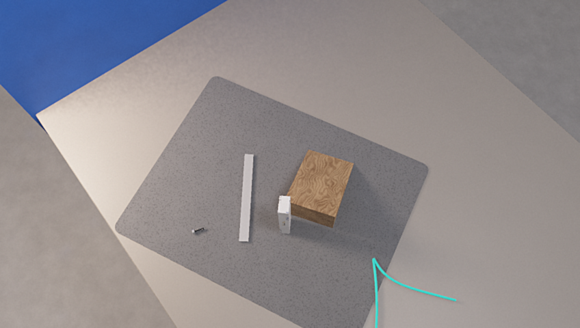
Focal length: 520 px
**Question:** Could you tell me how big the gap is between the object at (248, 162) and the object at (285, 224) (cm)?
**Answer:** 6.5 cm

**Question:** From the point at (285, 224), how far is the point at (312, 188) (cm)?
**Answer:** 10.1 cm

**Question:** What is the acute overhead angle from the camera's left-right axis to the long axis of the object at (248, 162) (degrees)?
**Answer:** 89°

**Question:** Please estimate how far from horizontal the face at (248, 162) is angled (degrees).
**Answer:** 1°

